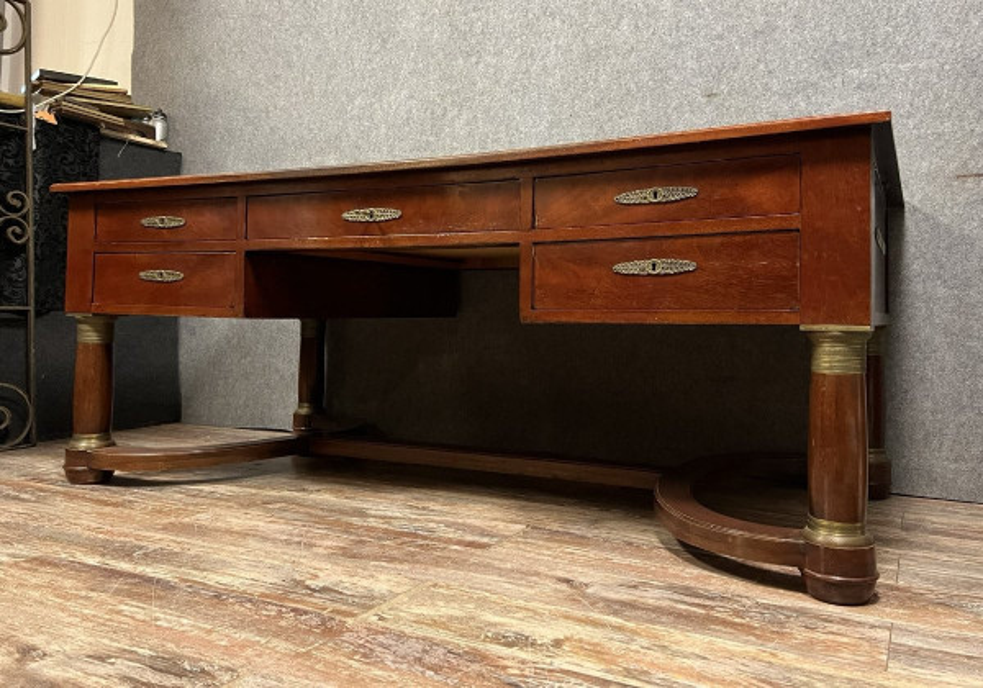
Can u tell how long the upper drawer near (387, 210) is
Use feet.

2

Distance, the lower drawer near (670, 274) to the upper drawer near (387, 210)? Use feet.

2

